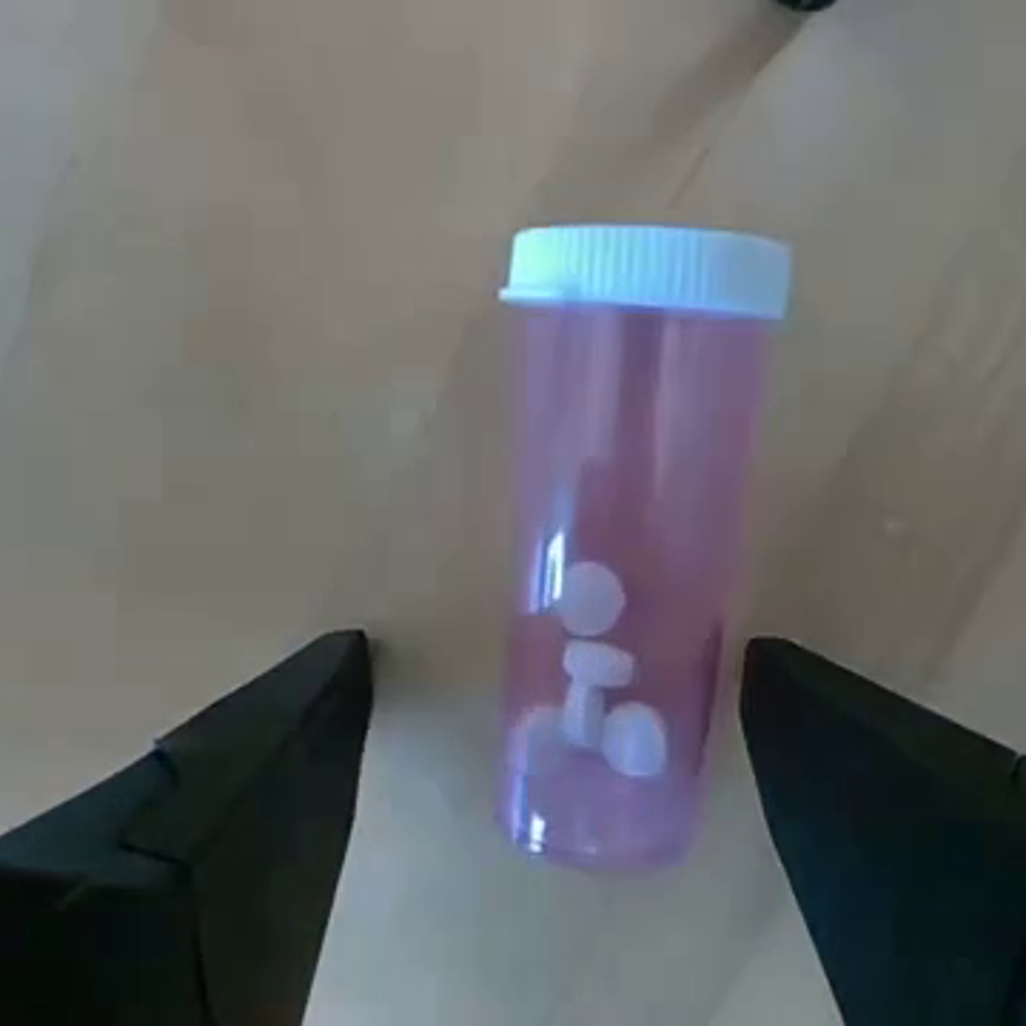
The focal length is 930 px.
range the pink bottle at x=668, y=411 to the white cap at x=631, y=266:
2 centimeters
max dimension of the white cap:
3 centimeters
